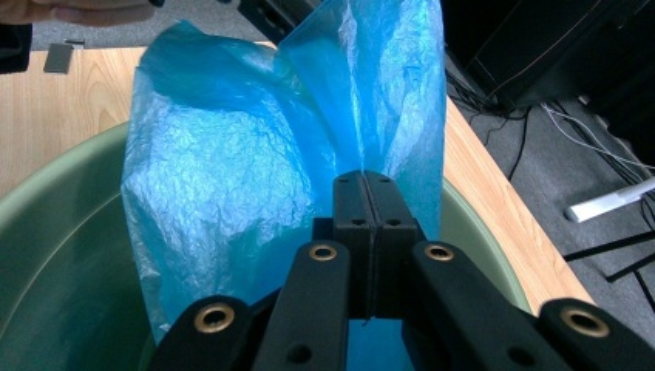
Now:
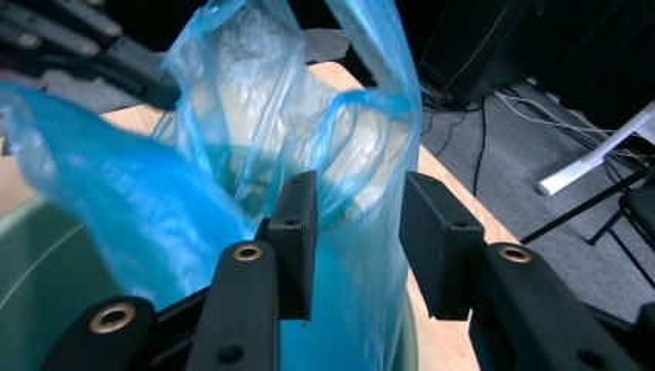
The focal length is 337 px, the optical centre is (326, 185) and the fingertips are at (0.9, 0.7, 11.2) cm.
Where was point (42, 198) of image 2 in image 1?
[119, 136]
